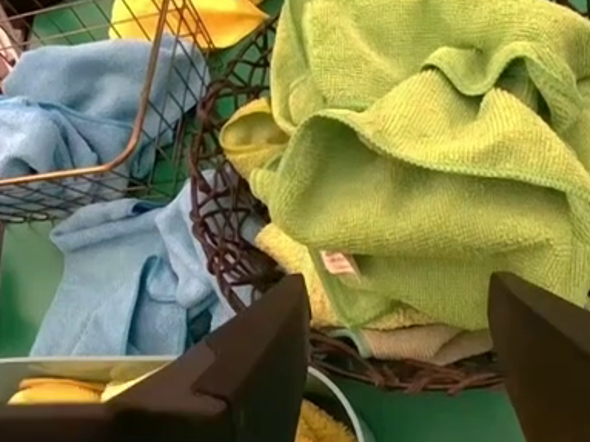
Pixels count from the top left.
1. Check: the point at (164, 168) nearer than 870 mm to camera? Write 1 for yes and 0 for no.
1
2. If I'm looking through this camera, how far away is the point at (162, 46)?
Approx. 484 mm.
3. Depth reading at the point at (464, 11)?
Approx. 232 mm.
4. Can you measure the point at (405, 48) to the point at (464, 11)?
Approx. 33 mm.
